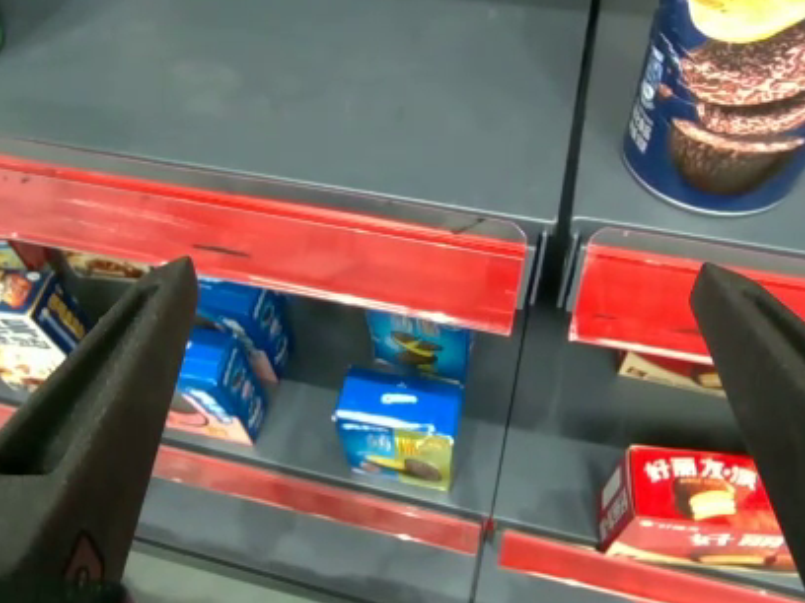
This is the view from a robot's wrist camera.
Q1. The blue box at (397, 420) width? [centimetres] Digits only.
A1. 9.7

Q2. What's the 3D distance the red box at (703, 503) to the blue box at (397, 420)? [centimetres] Digits only.
A2. 23.6

